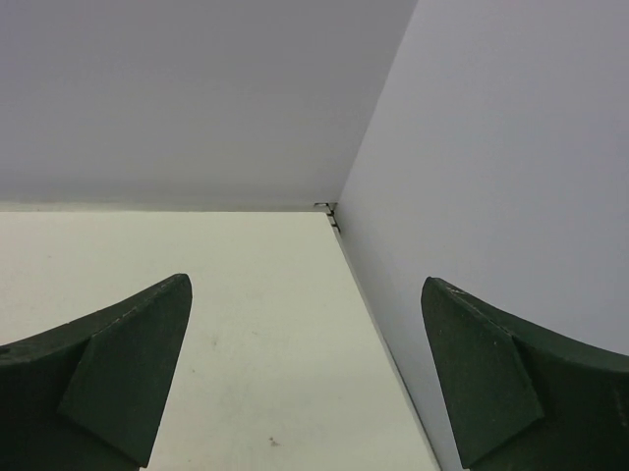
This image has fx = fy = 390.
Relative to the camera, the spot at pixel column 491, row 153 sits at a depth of 42.9 cm.
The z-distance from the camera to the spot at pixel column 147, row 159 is 61.1 cm.
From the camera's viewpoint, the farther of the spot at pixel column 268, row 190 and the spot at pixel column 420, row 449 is the spot at pixel column 268, row 190.
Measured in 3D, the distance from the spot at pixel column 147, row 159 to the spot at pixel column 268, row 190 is 21.7 cm.
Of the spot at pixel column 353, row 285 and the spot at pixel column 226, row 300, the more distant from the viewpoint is the spot at pixel column 353, row 285.
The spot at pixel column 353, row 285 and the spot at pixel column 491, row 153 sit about 29.9 cm from each other.
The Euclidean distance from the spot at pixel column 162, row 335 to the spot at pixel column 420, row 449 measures 45.5 cm.
